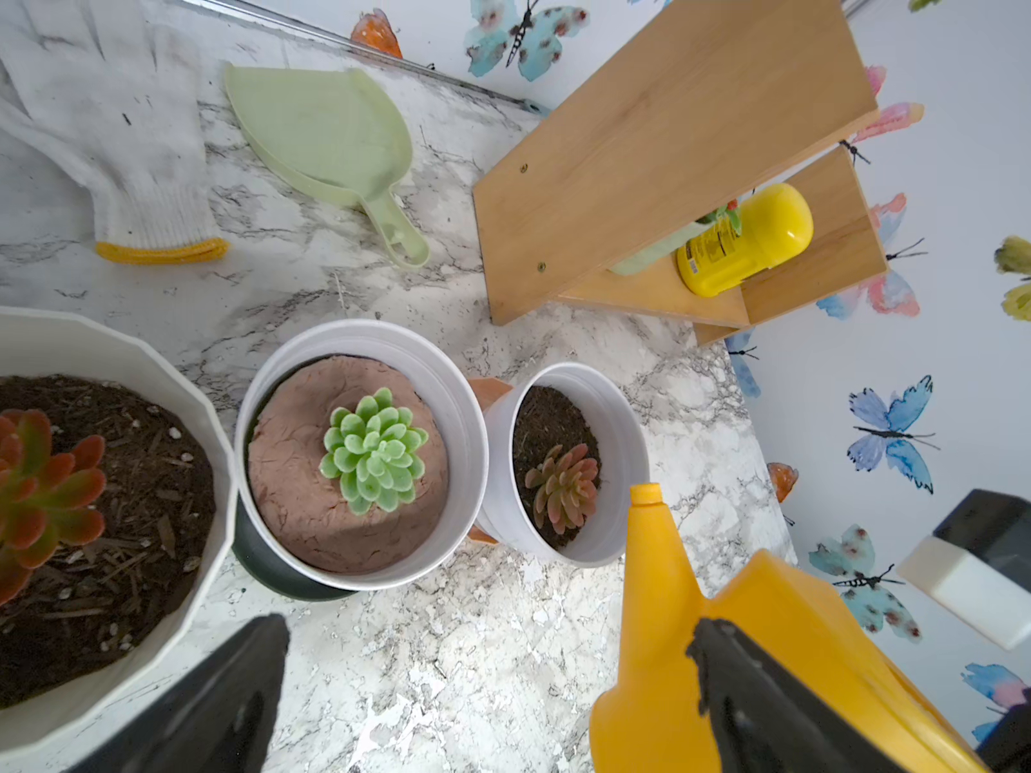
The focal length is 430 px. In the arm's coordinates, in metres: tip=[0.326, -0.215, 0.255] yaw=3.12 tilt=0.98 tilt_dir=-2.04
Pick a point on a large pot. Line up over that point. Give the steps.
Large pot: at (65, 326)
Spot straight below the gripper: (293, 600)
Offset right in the image ≈ -0.114 m
Offset up in the image ≈ 0.094 m
Image right, in the arm's axes = (cos(yaw), sin(yaw)) = (cos(3.12), sin(3.12)) = (-1.000, 0.022)
Image up, in the arm's axes = (-sin(yaw), cos(yaw)) = (-0.022, -1.000)
Move = offset right × image right + offset up × image up = -0.114 × (-1.000, 0.022) + 0.094 × (-0.022, -1.000) = (0.112, -0.097) m
New position = tip + move = (0.326, -0.215) + (0.112, -0.097) = (0.438, -0.312) m
Distance to move = √(0.112² + (-0.097)²) = 0.148 m
Lined up before the move (within 0.02 m)? 0.148 ≥ 0.02, so no
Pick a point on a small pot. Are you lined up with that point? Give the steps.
Small pot: at (620, 428)
Spot straight below the gripper: (293, 600)
Offset right in the image ≈ 0.208 m
Offset up in the image ≈ 0.114 m
Image right, in the arm's axes = (cos(yaw), sin(yaw)) = (cos(3.12), sin(3.12)) = (-1.000, 0.022)
Image up, in the arm's axes = (-sin(yaw), cos(yaw)) = (-0.022, -1.000)
Move = offset right × image right + offset up × image up = 0.208 × (-1.000, 0.022) + 0.114 × (-0.022, -1.000) = (-0.211, -0.109) m
New position = tip + move = (0.326, -0.215) + (-0.211, -0.109) = (0.115, -0.324) m
Distance to move = √((-0.211)² + (-0.109)²) = 0.237 m
Lined up (within 0.02 m)? 0.237 ≥ 0.02, so no
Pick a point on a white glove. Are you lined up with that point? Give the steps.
White glove: at (85, 114)
Spot straight below the gripper: (293, 600)
Offset right in the image ≈ -0.168 m
Offset up in the image ≈ 0.270 m
Image right, in the arm's axes = (cos(yaw), sin(yaw)) = (cos(3.12), sin(3.12)) = (-1.000, 0.022)
Image up, in the arm's axes = (-sin(yaw), cos(yaw)) = (-0.022, -1.000)
Move = offset right × image right + offset up × image up = -0.168 × (-1.000, 0.022) + 0.270 × (-0.022, -1.000) = (0.162, -0.274) m
New position = tip + move = (0.326, -0.215) + (0.162, -0.274) = (0.488, -0.489) m
Distance to move = √(0.162² + (-0.274)²) = 0.318 m
Lined up (within 0.02 m)? 0.318 ≥ 0.02, so no
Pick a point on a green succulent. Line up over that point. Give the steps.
Green succulent: at (373, 450)
Spot straight below the gripper: (293, 600)
Offset right in the image ≈ 0.012 m
Offset up in the image ≈ 0.069 m
Image right, in the arm's axes = (cos(yaw), sin(yaw)) = (cos(3.12), sin(3.12)) = (-1.000, 0.022)
Image up, in the arm's axes = (-sin(yaw), cos(yaw)) = (-0.022, -1.000)
Move = offset right × image right + offset up × image up = 0.012 × (-1.000, 0.022) + 0.069 × (-0.022, -1.000) = (-0.014, -0.069) m
New position = tip + move = (0.326, -0.215) + (-0.014, -0.069) = (0.312, -0.284) m
Distance to move = √((-0.014)² + (-0.069)²) = 0.070 m
Lined up before the move (within 0.02 m)? 0.070 ≥ 0.02, so no
